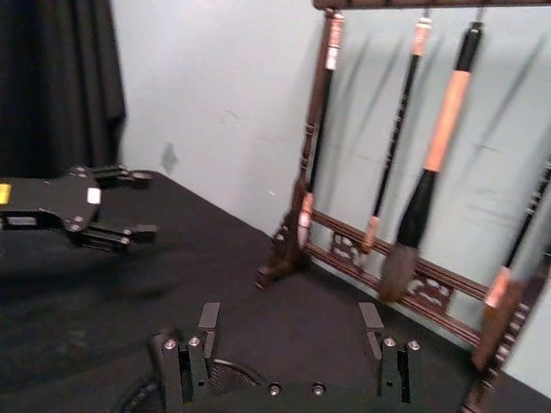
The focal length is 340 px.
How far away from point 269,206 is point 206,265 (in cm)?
15.1

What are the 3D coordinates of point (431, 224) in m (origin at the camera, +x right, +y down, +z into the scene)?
(0.175, 0.020, 0.373)

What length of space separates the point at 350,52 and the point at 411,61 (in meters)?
0.132

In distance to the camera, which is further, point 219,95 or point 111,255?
point 219,95

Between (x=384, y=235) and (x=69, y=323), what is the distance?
363 mm

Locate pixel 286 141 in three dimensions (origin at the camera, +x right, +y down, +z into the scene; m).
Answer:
(0.019, -0.098, 0.510)

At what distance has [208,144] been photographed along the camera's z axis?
2.150ft

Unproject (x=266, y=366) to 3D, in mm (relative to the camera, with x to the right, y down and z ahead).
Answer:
(-7, 153, 322)

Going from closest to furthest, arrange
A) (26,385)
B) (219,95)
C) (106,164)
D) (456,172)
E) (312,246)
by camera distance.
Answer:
(26,385) < (456,172) < (312,246) < (219,95) < (106,164)

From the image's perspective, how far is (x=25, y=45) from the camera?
0.789 metres

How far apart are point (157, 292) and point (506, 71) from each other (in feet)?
1.400

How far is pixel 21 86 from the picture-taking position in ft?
2.650

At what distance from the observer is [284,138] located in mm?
511

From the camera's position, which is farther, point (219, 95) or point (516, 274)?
point (219, 95)

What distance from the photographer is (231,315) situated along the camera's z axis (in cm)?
38.3

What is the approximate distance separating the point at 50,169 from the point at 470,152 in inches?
38.99

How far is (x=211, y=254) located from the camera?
49.9cm

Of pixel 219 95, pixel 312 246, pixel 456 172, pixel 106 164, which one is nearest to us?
pixel 456 172

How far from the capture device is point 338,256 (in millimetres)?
403

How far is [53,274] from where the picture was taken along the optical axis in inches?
16.31

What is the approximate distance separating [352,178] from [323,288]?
0.491ft

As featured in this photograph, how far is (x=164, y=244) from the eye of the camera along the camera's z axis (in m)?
0.510

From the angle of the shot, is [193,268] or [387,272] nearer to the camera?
[387,272]
